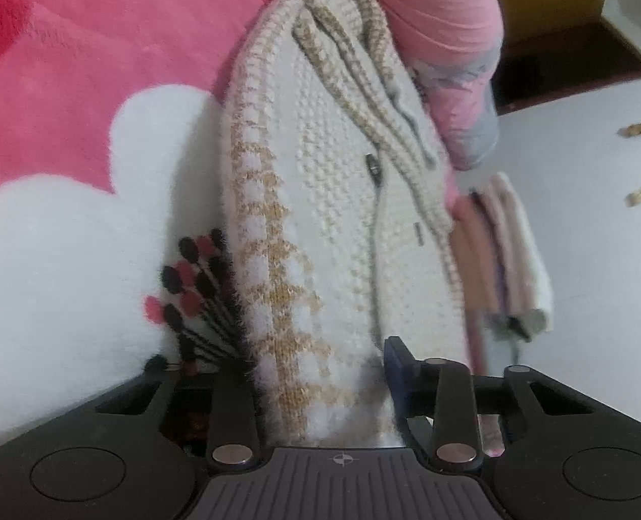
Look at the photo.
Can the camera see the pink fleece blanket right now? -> yes
